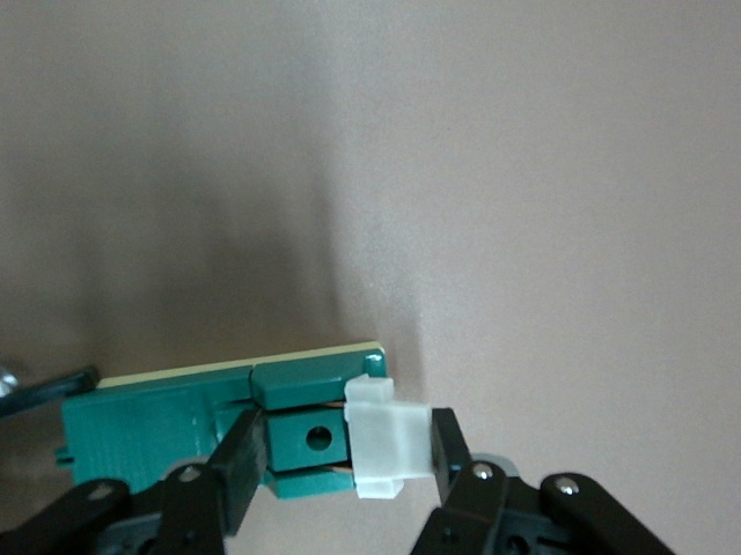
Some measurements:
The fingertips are 0.04 meters off the work surface.
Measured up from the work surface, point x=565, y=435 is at 0.00 meters.
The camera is 0.20 meters above the work surface.
